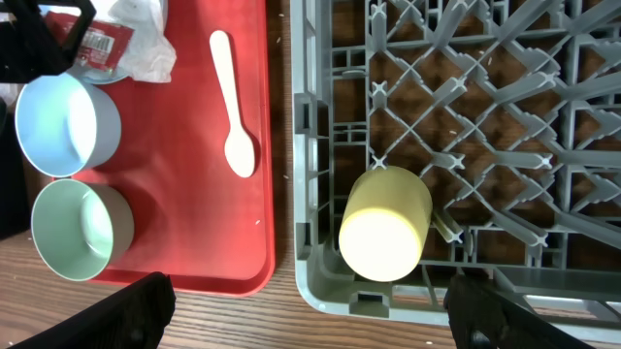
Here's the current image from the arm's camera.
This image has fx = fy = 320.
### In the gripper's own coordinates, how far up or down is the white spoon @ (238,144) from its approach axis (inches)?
You'd move 1.6 inches down.

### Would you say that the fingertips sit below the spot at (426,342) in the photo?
No.

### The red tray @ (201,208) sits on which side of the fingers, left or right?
My answer: left.

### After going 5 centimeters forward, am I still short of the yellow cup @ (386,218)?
yes

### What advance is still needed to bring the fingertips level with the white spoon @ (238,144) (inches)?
9.8 inches ahead.

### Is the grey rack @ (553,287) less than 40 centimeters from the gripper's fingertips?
yes

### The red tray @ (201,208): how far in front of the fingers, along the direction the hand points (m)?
About 0.243 meters along the axis.

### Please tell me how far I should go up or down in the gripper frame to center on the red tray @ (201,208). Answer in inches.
For the arm to point straight at the red tray @ (201,208), its up/down shift in the end effector's frame is 4.6 inches down.

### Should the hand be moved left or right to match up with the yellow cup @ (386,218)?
Looks like right.

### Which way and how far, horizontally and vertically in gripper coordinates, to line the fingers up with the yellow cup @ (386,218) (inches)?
The gripper should go 1.9 inches right and 1.5 inches down.

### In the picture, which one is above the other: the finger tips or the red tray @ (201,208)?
In the picture, the red tray @ (201,208) is above the finger tips.

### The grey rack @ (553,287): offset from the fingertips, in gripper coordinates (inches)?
The hand-frame displacement from the fingertips to the grey rack @ (553,287) is 7.6 inches right, 4.4 inches down and 4.6 inches forward.

